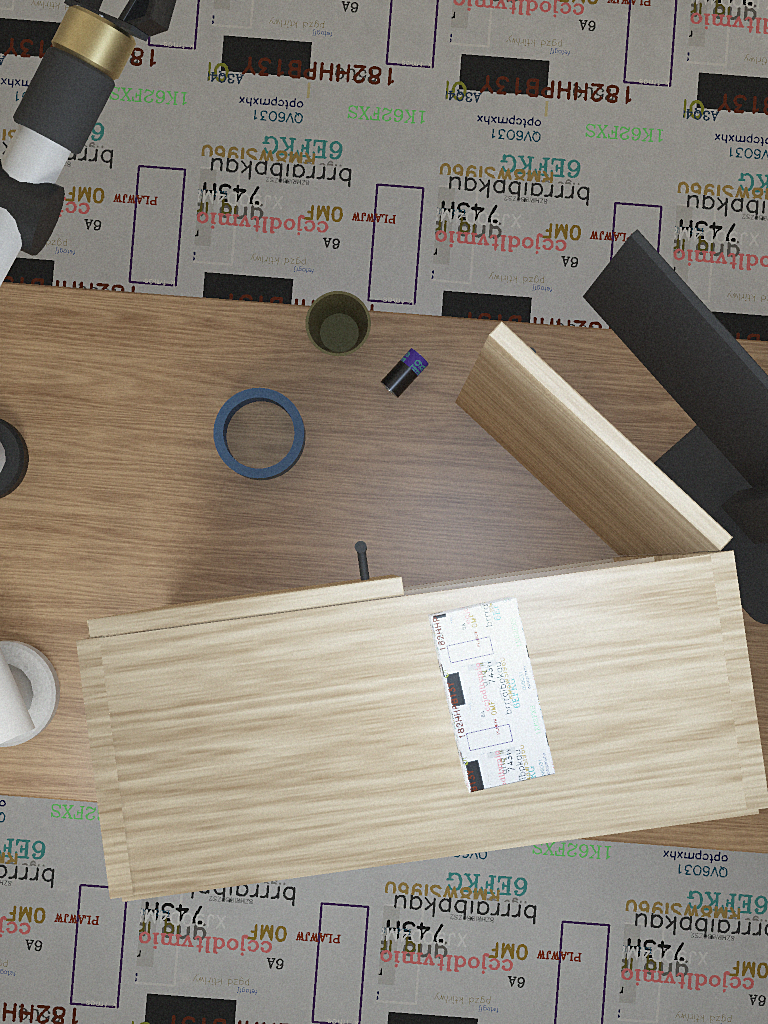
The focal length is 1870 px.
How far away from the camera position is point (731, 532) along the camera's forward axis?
203.1 centimetres

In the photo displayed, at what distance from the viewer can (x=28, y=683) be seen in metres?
1.982

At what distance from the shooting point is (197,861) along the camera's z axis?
4.704 feet

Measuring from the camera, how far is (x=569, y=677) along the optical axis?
1.440m

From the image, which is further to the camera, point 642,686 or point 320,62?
point 320,62

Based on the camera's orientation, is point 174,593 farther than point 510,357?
Yes

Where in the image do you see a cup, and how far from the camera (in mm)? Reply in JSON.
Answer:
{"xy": [338, 323], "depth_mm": 2041}

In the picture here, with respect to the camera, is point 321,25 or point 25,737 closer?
point 25,737

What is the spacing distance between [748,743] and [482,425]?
2.178 feet

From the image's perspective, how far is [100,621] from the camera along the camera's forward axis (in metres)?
1.439

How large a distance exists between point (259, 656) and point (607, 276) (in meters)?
0.580

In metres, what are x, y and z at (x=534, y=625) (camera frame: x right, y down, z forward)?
(0.116, 0.087, 1.441)

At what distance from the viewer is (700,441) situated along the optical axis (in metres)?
2.034

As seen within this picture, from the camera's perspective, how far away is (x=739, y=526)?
2.027m

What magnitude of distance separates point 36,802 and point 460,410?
1.165 m

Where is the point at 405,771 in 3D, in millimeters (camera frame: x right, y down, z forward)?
(16, 199, 1437)

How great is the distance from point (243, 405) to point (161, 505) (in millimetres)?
141

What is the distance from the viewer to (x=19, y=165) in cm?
172.4
